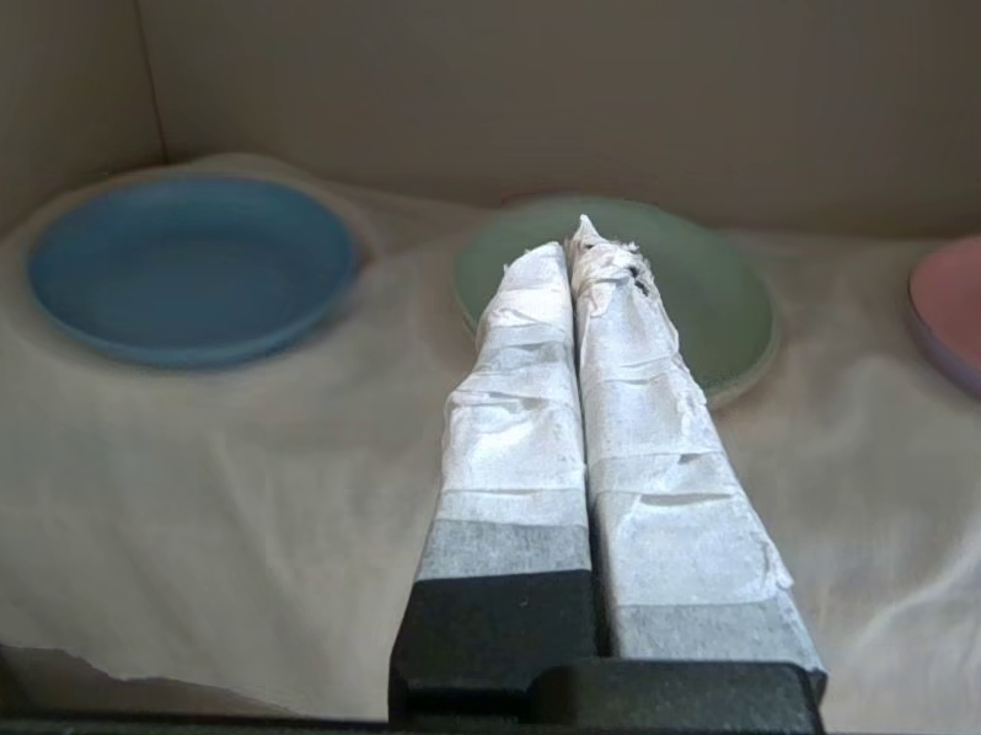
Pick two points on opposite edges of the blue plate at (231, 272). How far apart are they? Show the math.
Physical span: about 19.0 cm
Opposite edges: (28, 272), (354, 272)
Apparent span = 354 - 28 = 326 px
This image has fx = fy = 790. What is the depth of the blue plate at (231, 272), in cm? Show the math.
Distance from the camera = focal length * physical span / apparent span = 790 * 19.0 / 326 = 46.0 cm
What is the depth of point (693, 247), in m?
0.526
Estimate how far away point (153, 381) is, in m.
0.419
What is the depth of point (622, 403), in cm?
9.5
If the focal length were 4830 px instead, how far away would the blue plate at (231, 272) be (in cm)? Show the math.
Distance from the camera = focal length * physical span / apparent span = 4830 * 19.0 / 326 = 281.5 cm
